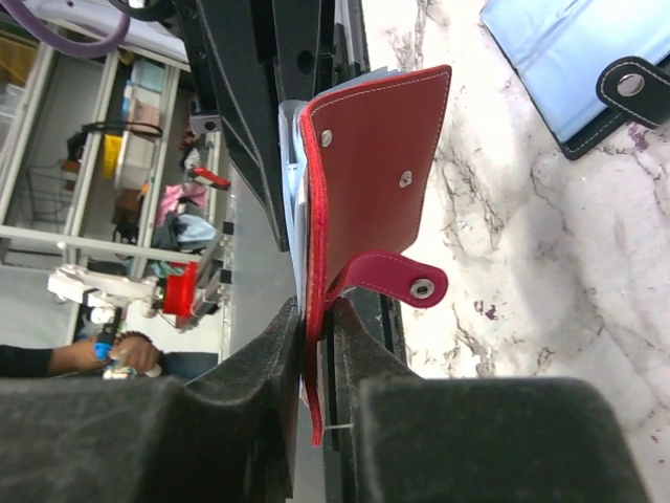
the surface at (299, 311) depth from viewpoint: 13 cm
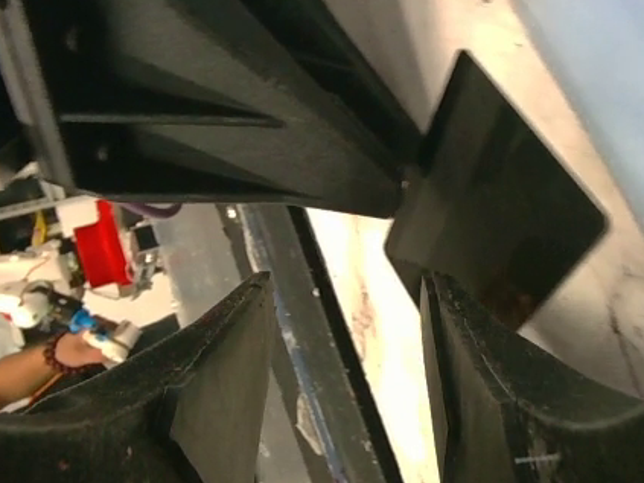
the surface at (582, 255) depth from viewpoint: 12 cm
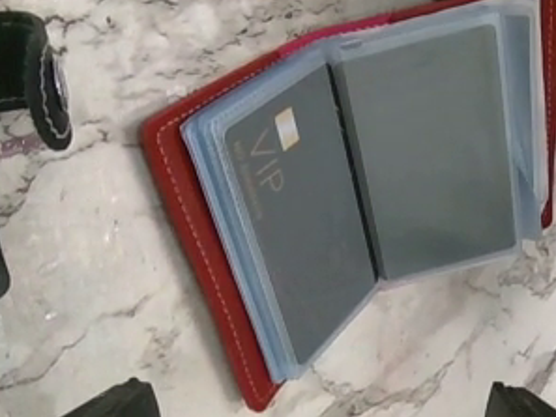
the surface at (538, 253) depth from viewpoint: 40 cm
